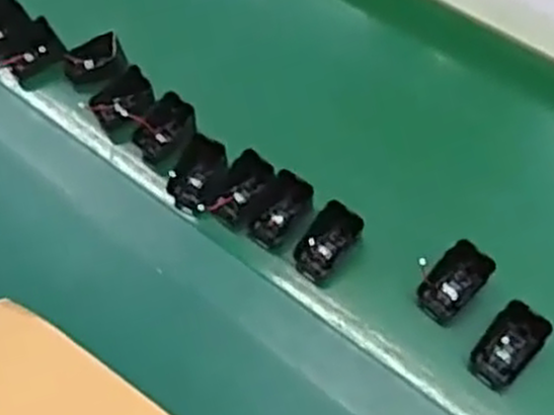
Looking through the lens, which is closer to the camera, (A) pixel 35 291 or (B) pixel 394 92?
(A) pixel 35 291

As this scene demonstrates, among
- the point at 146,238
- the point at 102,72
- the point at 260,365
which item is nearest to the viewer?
the point at 260,365

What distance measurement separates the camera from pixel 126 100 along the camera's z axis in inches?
33.87

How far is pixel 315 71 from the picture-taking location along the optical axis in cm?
86.3

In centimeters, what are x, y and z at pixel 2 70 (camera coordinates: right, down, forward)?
(-31.5, -15.8, 90.7)

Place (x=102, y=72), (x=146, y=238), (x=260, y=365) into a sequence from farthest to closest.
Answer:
(x=102, y=72) → (x=146, y=238) → (x=260, y=365)

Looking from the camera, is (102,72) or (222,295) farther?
(102,72)

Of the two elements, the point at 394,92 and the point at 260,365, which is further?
the point at 394,92

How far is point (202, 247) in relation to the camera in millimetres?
776

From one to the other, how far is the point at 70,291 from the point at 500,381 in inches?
16.06

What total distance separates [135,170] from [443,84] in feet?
1.099

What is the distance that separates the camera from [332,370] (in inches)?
27.41

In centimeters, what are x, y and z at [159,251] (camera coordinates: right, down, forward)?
(-11.6, 4.3, 77.8)

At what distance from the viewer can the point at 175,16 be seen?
943 millimetres

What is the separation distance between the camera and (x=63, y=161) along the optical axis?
2.709 feet

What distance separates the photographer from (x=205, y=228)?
78.6cm

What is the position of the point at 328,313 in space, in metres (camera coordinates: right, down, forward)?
(0.047, 0.097, 0.722)

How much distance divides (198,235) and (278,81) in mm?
206

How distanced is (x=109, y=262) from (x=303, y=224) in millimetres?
194

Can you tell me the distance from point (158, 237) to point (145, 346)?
11.4cm

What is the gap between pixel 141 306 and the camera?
0.750 metres

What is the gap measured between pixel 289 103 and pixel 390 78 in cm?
11.3

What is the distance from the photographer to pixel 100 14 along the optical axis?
97.5 cm
